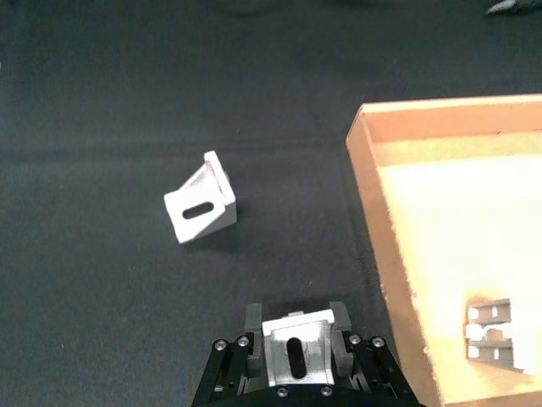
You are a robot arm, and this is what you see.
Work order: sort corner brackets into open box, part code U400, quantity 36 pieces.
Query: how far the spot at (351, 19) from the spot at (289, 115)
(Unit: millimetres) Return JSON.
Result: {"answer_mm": 131}
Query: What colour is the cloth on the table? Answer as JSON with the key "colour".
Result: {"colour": "black"}
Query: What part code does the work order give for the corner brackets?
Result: U400
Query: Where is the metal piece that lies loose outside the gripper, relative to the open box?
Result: To the left of the box
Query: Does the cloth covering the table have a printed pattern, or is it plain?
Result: The cloth is plain, with no printed pattern.
